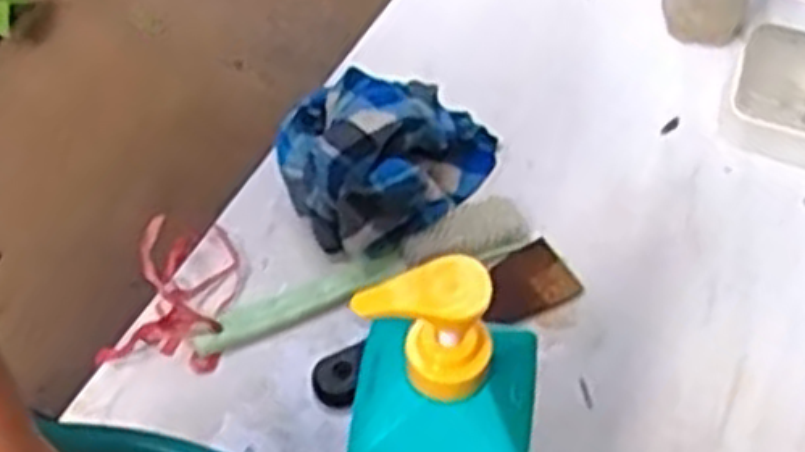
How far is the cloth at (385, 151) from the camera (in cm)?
73.8
